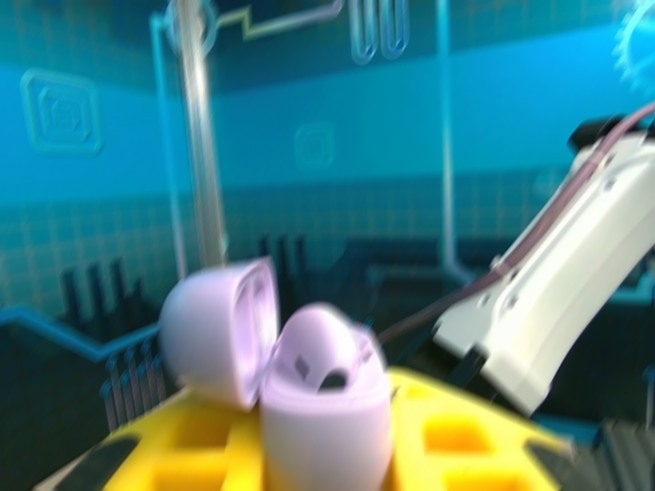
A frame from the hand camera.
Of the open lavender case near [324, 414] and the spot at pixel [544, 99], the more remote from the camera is the spot at pixel [544, 99].
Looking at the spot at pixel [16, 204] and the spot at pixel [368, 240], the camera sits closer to the spot at pixel [16, 204].
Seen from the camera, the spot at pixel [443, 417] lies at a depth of 7cm.
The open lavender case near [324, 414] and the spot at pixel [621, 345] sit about 74cm from each other.
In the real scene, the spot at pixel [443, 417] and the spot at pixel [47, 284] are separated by 70cm, point to point.
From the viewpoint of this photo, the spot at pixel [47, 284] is 61cm away.
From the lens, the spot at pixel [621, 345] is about 62cm away.
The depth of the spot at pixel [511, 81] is 63cm.
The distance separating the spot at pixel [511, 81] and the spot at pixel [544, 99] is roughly 6cm.
